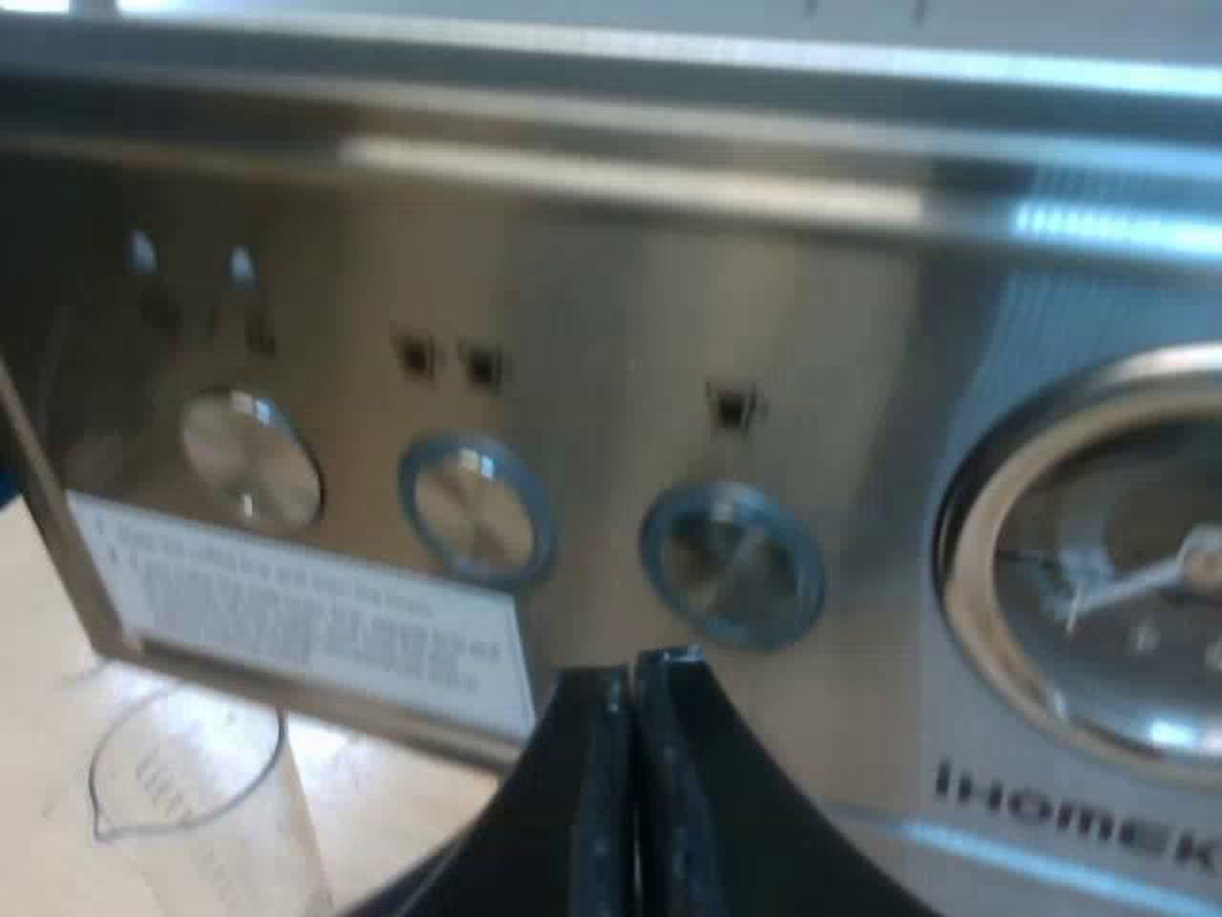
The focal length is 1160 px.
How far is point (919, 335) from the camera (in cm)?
10.2
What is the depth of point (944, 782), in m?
0.13
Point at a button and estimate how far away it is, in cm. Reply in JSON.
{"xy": [243, 447], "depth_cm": 14.5}
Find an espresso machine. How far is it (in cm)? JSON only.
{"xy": [680, 400], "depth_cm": 11.5}
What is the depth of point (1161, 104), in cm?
8.9
